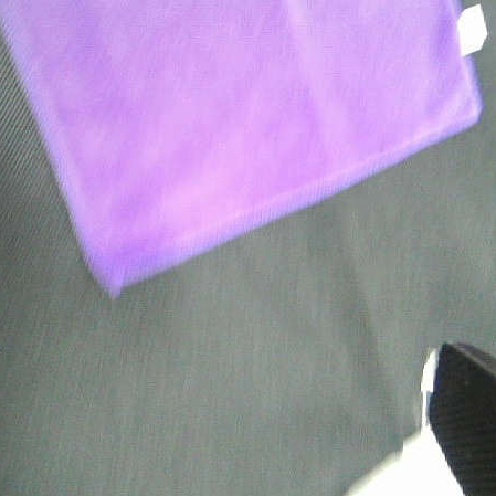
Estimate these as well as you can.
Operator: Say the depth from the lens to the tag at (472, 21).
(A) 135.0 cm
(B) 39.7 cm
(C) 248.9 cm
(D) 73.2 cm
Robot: B
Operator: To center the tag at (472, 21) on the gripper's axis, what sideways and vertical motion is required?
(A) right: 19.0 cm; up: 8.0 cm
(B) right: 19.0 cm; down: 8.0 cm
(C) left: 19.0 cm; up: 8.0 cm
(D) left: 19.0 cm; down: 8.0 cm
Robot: A
